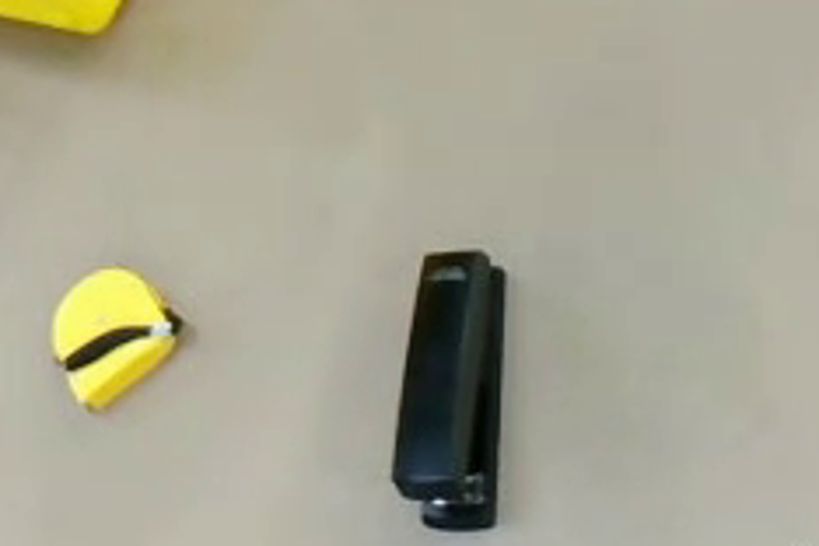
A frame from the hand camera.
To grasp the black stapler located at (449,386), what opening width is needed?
The span of the black stapler located at (449,386) from edge to edge is 4.0 centimeters.

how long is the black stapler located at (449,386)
In the real world, the longest dimension of the black stapler located at (449,386) is about 11.8 centimeters.

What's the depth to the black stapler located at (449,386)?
The black stapler located at (449,386) has a depth from the camera of 52.6 centimeters.

